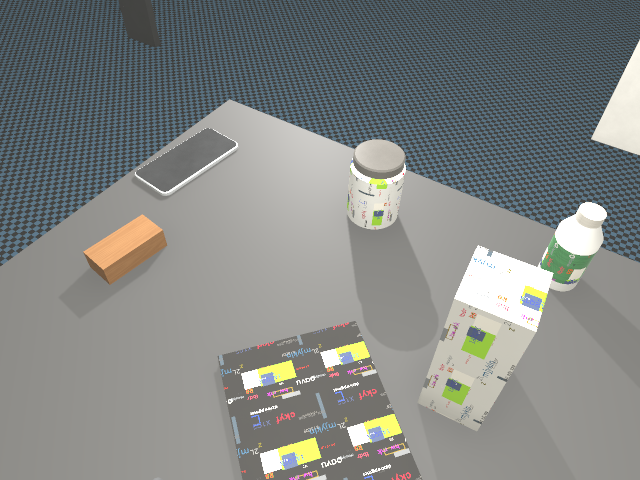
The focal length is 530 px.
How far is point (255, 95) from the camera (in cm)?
229.5
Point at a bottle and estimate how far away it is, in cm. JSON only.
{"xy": [574, 246], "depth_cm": 61.6}
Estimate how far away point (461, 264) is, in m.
0.700
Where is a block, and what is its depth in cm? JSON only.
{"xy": [125, 249], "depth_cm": 66.6}
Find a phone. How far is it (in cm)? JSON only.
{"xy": [186, 161], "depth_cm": 82.0}
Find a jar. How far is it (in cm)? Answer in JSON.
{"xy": [375, 184], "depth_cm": 67.1}
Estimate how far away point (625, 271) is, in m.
0.698
